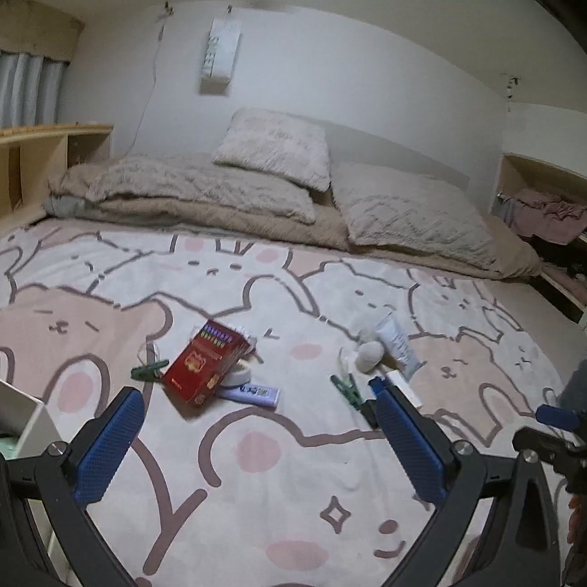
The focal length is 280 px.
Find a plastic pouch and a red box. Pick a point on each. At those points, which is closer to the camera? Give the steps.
Plastic pouch: at (396, 342), depth ≈ 35.2 cm
Red box: at (206, 368), depth ≈ 26.6 cm
Depths: 26.6 < 35.2
Closer: red box
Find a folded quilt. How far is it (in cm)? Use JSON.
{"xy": [188, 190], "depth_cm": 68.9}
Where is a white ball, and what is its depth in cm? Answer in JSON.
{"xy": [369, 355], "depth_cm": 34.1}
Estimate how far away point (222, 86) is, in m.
0.839
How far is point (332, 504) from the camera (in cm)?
19.0
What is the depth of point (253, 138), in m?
0.773
